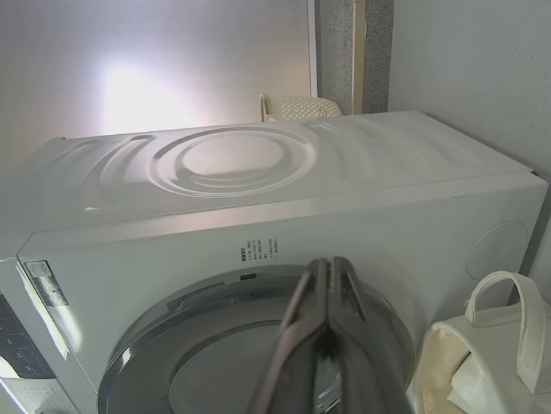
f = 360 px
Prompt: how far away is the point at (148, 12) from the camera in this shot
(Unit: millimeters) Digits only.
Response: 1172

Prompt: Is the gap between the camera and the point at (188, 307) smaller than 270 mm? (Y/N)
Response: N

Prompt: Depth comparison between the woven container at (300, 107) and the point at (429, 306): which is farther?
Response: woven container at (300, 107)

